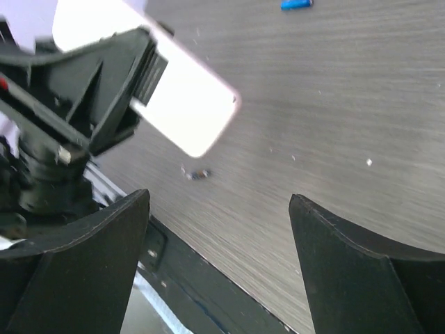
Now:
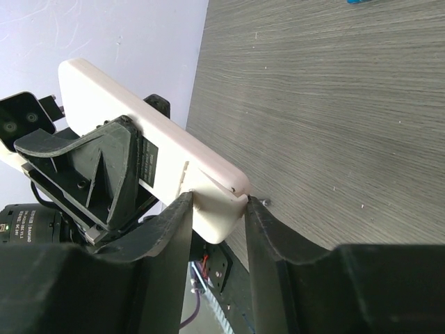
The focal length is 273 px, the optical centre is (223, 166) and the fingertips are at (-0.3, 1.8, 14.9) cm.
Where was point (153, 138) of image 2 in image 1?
[164, 52]
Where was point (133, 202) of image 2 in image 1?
[117, 123]
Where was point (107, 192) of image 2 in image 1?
[88, 112]
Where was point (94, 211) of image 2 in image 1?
[76, 126]
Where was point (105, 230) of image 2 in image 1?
[81, 149]
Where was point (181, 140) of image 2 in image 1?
[193, 55]
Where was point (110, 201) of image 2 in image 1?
[90, 120]
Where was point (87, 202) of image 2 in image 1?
[69, 116]
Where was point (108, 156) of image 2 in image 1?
[108, 67]
